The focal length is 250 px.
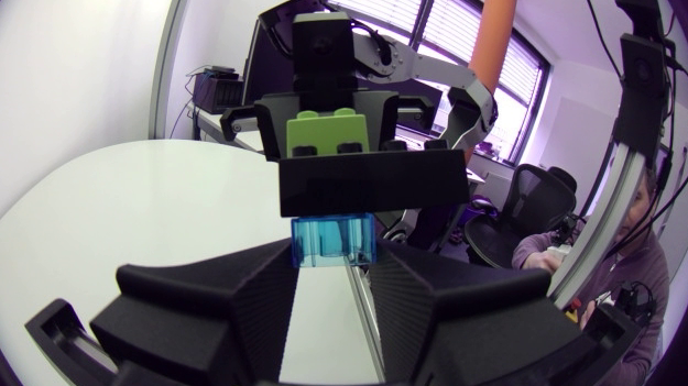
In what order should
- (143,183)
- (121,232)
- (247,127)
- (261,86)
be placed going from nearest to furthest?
1. (247,127)
2. (121,232)
3. (143,183)
4. (261,86)

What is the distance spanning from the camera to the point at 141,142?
2.164 feet

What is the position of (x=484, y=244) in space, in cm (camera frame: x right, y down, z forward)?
(79.3, 30.2, 123.1)

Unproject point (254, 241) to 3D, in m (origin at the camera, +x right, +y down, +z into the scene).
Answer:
(-0.185, 0.103, 0.494)

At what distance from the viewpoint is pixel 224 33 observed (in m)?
1.563

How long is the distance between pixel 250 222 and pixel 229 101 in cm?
96.8

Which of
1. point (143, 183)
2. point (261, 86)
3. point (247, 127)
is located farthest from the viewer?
point (261, 86)

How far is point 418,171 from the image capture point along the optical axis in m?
0.077

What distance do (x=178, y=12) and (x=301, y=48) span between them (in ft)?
2.680

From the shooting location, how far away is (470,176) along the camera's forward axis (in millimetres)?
1663

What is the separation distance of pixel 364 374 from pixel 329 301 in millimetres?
152

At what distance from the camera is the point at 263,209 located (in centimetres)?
60.5

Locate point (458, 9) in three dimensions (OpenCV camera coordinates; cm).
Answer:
(130.9, -198.5, 199.3)

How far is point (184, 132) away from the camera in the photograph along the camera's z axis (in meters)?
1.387

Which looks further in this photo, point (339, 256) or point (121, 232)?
point (121, 232)

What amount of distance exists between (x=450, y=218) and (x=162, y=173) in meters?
1.915

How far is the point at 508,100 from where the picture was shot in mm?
2619

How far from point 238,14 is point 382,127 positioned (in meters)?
2.143

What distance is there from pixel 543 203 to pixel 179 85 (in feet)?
8.256

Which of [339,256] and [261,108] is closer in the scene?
[339,256]

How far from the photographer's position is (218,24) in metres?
1.470

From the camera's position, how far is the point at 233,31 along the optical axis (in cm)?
158.0

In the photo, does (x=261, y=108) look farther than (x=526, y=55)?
No
